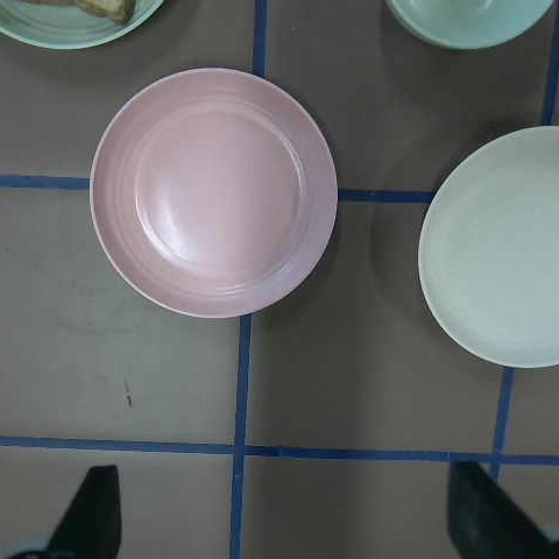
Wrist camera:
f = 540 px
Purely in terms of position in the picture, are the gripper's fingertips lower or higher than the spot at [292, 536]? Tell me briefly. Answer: In the picture, the gripper's fingertips appear higher than the spot at [292, 536].
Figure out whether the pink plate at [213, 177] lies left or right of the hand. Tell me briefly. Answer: Left, judging by the image.
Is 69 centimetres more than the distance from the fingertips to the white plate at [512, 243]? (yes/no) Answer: yes
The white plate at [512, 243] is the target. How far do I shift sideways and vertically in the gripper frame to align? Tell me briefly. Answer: Move 22.4 centimetres to the right and 5.7 centimetres up.
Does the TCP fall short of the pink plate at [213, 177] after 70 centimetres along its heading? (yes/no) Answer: no
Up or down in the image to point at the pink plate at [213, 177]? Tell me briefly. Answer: Go up to aim at the pink plate at [213, 177].
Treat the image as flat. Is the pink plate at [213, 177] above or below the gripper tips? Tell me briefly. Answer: The pink plate at [213, 177] appears above the gripper tips in the image.
